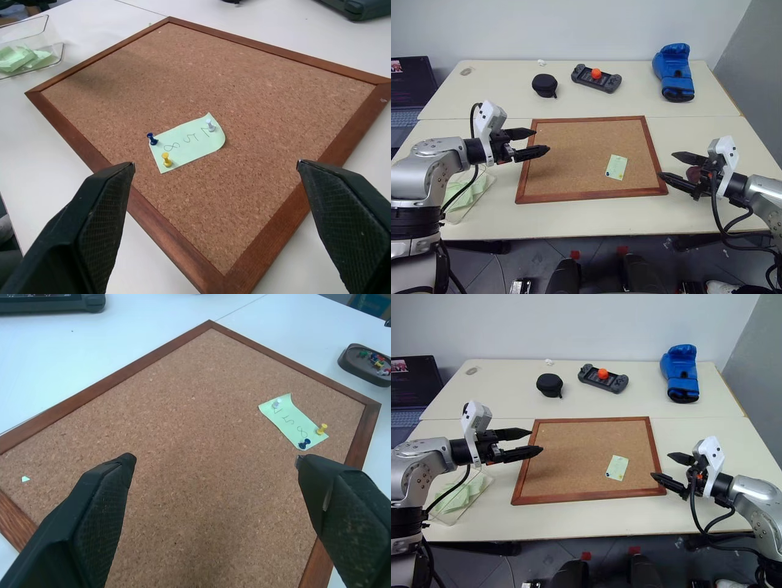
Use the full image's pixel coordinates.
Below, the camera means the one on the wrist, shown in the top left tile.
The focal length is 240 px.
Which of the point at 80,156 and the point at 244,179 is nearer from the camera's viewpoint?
the point at 244,179

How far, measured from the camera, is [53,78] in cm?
37.5

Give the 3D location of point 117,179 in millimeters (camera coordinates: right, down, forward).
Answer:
(-26, 12, 85)

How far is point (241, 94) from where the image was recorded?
11.23 inches

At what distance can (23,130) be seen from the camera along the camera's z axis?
0.31 m

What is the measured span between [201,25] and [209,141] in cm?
27.3

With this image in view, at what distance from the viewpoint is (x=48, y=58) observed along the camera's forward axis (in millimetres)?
441

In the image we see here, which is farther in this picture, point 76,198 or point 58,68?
point 58,68

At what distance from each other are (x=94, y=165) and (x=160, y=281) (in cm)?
13.1

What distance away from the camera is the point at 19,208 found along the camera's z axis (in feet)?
0.75

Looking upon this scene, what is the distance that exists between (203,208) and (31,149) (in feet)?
0.72

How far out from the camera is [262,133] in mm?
242

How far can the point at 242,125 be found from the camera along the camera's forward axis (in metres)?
0.25

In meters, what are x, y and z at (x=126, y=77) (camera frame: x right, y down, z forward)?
(-0.095, -0.100, 0.347)

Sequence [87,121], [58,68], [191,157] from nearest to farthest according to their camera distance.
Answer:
[191,157], [87,121], [58,68]

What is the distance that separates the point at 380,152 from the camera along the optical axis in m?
0.22

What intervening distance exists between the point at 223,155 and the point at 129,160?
0.09 m

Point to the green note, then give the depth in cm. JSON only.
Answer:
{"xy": [189, 142], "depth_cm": 24.7}
